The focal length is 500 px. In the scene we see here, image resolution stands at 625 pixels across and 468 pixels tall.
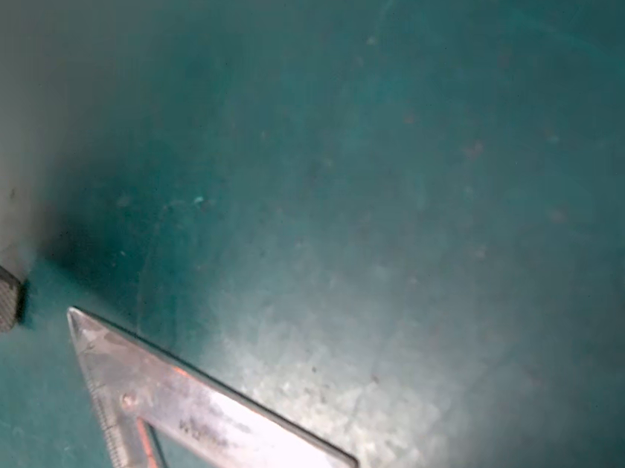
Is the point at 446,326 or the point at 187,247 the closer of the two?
the point at 446,326

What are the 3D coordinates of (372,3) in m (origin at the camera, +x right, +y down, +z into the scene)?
(0.009, -0.037, 0.098)

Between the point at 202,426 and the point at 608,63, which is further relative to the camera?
the point at 202,426

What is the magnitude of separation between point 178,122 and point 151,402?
62 mm

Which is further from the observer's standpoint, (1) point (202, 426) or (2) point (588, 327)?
(1) point (202, 426)

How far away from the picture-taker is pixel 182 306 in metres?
0.111

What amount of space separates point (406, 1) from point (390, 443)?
7.1cm

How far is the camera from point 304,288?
0.098 metres

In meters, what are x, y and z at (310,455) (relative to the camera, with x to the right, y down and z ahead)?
(-0.001, 0.040, 0.093)

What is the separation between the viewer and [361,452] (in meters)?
0.090

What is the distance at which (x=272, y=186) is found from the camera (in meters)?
0.103

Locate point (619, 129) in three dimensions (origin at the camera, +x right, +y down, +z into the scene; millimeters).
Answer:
(40, -12, 80)

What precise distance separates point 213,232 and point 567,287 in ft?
0.214

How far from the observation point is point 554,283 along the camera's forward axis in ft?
0.265

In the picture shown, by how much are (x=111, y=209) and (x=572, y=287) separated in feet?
0.328

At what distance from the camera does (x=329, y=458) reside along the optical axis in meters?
0.092

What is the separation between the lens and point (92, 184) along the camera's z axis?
12.8cm

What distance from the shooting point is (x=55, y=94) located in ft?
0.450

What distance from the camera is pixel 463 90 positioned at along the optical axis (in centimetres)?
8.9

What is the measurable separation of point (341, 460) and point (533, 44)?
0.229 ft
